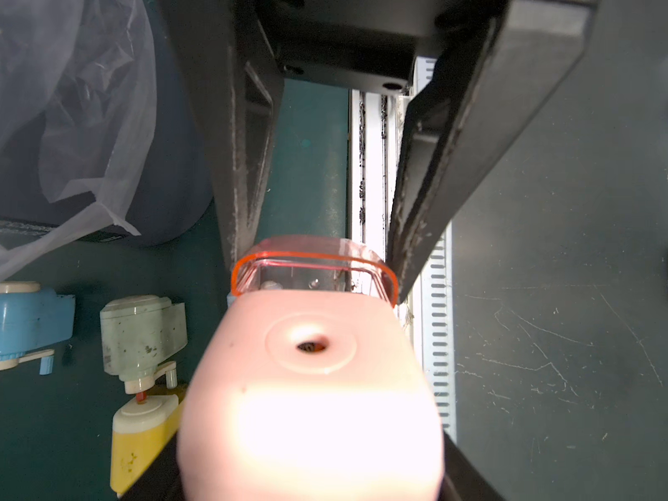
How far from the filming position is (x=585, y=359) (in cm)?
38.4

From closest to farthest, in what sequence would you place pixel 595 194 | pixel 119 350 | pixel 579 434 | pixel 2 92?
pixel 2 92 < pixel 119 350 < pixel 579 434 < pixel 595 194

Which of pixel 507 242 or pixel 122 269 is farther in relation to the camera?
pixel 507 242

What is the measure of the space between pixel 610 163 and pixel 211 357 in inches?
21.34

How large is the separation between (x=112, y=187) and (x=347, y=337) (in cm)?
16.1

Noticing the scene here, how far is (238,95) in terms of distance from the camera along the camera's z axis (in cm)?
6.5

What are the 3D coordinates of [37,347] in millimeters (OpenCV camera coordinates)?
(-310, 95, 265)

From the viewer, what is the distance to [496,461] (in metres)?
0.361

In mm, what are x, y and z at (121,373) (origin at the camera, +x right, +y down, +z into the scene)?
(-195, 105, 241)

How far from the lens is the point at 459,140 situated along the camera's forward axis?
67 millimetres

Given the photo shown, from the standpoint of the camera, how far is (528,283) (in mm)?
383

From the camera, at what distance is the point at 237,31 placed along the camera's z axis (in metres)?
0.058

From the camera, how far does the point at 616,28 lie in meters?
0.429

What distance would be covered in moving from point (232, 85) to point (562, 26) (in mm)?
65

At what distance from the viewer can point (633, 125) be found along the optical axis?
41.9 cm

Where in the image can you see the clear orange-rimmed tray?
(313, 264)

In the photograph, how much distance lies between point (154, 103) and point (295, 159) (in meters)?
0.212

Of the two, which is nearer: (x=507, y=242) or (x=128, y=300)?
(x=128, y=300)
